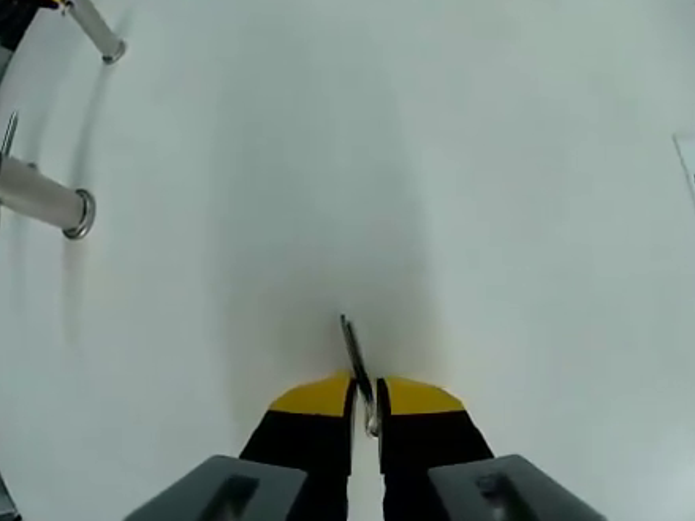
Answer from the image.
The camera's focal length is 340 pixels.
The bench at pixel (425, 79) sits 0.15 meters from the camera.
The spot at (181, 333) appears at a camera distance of 0.13 meters.
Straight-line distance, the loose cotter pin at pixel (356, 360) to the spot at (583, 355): 0.11 meters.
